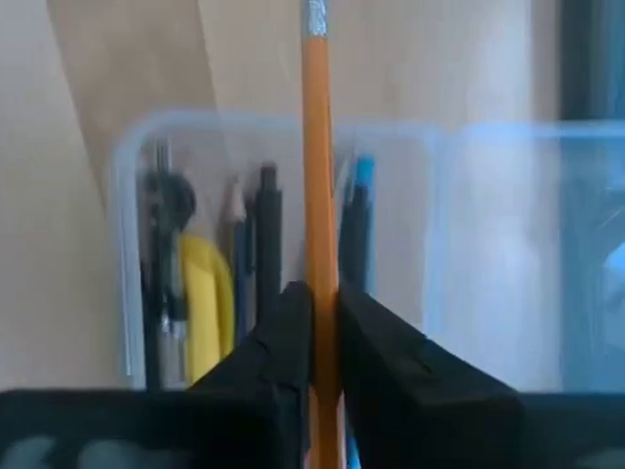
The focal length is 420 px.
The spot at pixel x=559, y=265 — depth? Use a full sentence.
The spot at pixel x=559, y=265 sits 30.7 centimeters from the camera.
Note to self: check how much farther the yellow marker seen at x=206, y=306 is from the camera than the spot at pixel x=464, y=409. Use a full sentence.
With the spot at pixel x=464, y=409 set to zero depth, the yellow marker seen at x=206, y=306 sits at 9.4 centimeters.
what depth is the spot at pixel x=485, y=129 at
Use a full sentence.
The image puts the spot at pixel x=485, y=129 at a depth of 23.9 centimeters.
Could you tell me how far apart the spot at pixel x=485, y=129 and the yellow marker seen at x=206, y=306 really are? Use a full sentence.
distance from the spot at pixel x=485, y=129 to the yellow marker seen at x=206, y=306 is roughly 18.2 centimeters
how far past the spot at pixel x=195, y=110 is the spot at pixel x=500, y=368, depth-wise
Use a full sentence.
Seen from the camera, the spot at pixel x=500, y=368 lies further off than the spot at pixel x=195, y=110 by about 13.9 centimeters.
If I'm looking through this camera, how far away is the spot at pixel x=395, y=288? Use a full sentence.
The estimated depth of the spot at pixel x=395, y=288 from the camera is 21.0 centimeters.
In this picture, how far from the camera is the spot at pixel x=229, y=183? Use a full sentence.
The camera's distance to the spot at pixel x=229, y=183 comes out to 15.0 centimeters.
